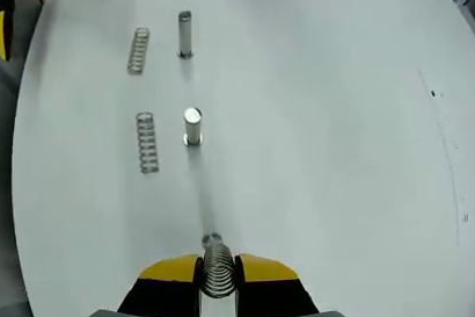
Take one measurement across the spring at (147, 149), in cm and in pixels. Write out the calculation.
Actual size ≈ 5.6 cm
Edges: (144, 111), (149, 172)
Size in pixels = √((149 - 144)² + (172 - 111)²) = 61 px
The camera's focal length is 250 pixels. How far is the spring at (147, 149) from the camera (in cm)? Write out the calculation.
Distance from the camera = focal length × actual size / size in pixels = 250 × 5.6 / 61 = 23.0 cm
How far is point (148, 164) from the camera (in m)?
0.209
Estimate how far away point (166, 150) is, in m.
0.213
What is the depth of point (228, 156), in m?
0.216
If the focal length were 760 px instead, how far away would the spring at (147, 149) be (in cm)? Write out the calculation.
Distance from the camera = focal length × actual size / size in pixels = 760 × 5.6 / 61 = 69.8 cm
